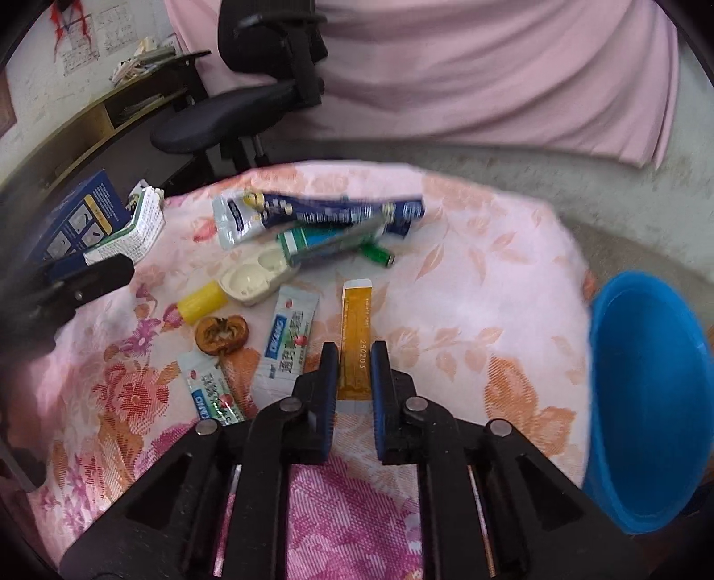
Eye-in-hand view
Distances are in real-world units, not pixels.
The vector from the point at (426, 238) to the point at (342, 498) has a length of 17 centimeters.
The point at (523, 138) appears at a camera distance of 69 centimeters.
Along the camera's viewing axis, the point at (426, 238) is 19 centimeters out.
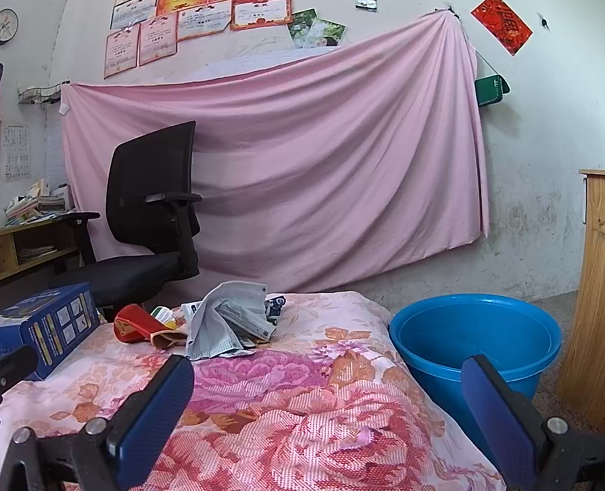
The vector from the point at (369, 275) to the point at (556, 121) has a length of 143 centimeters.
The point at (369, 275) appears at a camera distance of 127 centimeters.
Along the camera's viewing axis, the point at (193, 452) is 16 centimeters out.
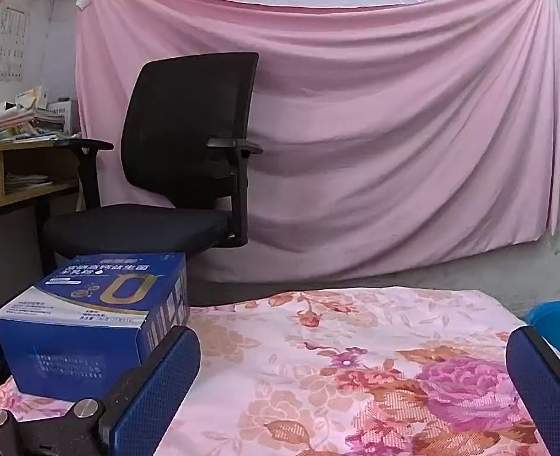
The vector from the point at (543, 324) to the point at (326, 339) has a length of 42 centimeters.
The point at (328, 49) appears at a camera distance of 111 centimeters.
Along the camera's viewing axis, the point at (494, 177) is 116 centimeters out.
